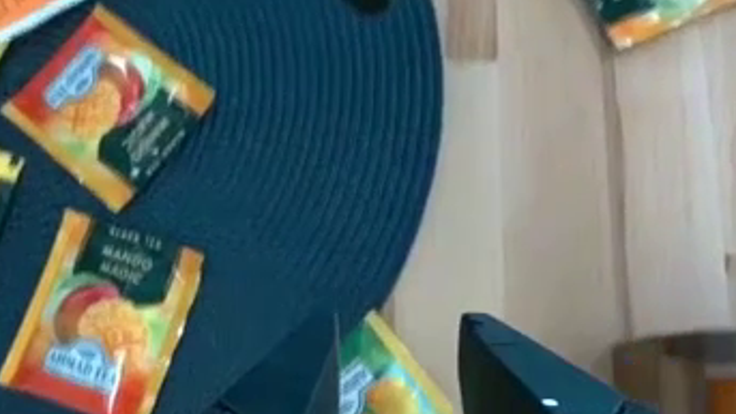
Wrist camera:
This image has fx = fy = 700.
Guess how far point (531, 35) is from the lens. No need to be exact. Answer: about 31 centimetres
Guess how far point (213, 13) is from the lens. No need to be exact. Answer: about 32 centimetres
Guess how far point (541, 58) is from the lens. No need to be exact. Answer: about 31 centimetres
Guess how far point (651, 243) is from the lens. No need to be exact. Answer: about 28 centimetres
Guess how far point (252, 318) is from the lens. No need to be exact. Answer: about 28 centimetres
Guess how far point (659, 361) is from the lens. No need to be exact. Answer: about 23 centimetres
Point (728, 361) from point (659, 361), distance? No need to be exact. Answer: about 2 centimetres
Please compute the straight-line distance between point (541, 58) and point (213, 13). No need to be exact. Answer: about 15 centimetres
